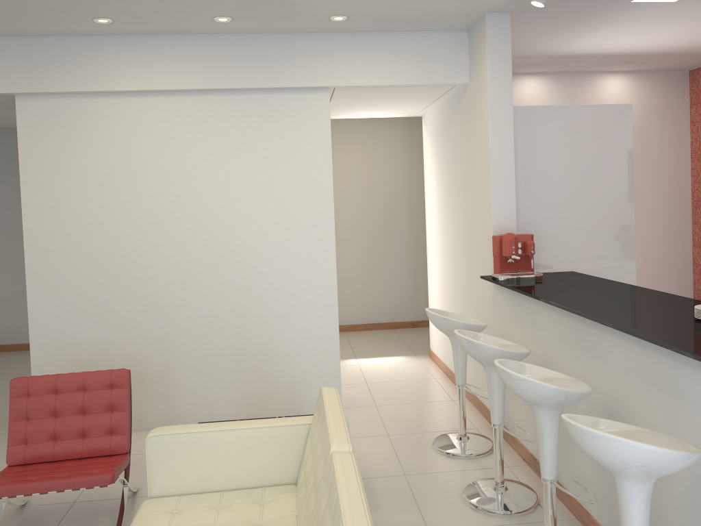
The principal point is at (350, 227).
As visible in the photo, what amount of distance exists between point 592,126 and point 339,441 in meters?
3.65

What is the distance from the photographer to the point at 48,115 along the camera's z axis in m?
4.82

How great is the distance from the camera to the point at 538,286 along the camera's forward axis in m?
3.95

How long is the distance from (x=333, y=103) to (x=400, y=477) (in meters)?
3.37

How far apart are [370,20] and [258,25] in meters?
0.86

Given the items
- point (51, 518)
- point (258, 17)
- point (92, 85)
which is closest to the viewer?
point (51, 518)

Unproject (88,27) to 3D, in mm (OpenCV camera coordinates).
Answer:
(-1965, -1496, 4549)

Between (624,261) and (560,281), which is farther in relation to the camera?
(624,261)

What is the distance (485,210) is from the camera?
476cm

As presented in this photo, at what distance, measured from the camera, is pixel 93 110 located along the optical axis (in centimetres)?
485

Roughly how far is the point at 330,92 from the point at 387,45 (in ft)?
2.05

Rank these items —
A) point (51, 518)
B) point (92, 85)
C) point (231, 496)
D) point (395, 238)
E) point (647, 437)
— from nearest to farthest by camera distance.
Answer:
point (647, 437), point (231, 496), point (51, 518), point (92, 85), point (395, 238)

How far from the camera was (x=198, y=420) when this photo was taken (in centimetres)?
501

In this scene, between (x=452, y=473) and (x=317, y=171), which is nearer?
(x=452, y=473)

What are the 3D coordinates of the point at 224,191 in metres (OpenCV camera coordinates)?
(-1.03, -0.29, 4.97)

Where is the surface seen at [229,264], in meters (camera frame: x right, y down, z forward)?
(-1.00, 0.30, 4.99)

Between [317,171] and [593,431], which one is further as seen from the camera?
[317,171]

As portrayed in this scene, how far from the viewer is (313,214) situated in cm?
505

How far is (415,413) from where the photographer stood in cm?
515

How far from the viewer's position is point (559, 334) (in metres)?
3.51

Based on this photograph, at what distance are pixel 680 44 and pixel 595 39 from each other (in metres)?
0.98

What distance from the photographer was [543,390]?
267 centimetres

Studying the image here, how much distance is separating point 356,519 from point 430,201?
515 cm
